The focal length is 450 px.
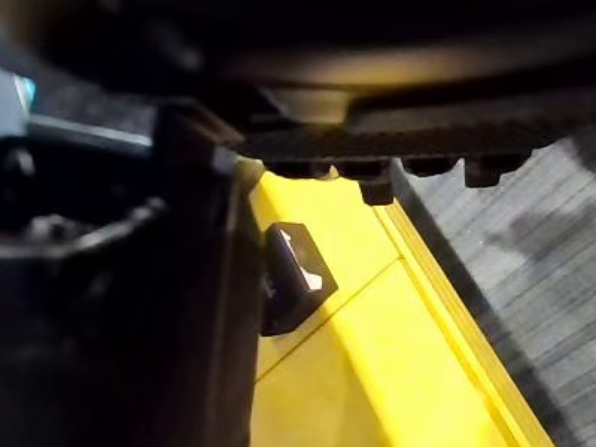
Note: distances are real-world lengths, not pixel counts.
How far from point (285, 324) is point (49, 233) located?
0.532m

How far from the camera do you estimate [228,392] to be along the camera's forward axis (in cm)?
5.7

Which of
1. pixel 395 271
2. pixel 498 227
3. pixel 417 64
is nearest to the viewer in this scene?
pixel 417 64

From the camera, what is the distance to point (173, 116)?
0.168 ft

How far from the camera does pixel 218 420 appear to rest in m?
0.055

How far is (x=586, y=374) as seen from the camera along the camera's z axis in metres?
0.572

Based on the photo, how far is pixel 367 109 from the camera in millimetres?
51

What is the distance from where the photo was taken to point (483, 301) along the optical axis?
0.684 metres

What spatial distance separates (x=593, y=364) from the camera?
1.856 ft

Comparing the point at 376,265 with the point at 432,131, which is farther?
the point at 376,265

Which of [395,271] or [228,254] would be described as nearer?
[228,254]

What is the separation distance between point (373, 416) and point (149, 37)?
1.784 feet

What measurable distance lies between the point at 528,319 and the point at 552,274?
0.077 meters

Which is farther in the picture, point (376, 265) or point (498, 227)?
point (498, 227)

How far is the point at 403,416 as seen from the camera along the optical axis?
1.620ft

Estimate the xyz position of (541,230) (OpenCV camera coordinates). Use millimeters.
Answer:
(362, 9, 630)

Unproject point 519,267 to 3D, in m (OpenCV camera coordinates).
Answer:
(0.338, 0.067, 0.648)

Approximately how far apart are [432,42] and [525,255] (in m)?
0.688

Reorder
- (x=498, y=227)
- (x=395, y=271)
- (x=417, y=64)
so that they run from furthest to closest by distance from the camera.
(x=498, y=227), (x=395, y=271), (x=417, y=64)

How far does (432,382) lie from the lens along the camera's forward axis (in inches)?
18.75

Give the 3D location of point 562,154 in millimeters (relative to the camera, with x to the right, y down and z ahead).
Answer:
(382, -101, 617)

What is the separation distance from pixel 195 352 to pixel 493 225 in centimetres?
70.8

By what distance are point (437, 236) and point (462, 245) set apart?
0.163 feet
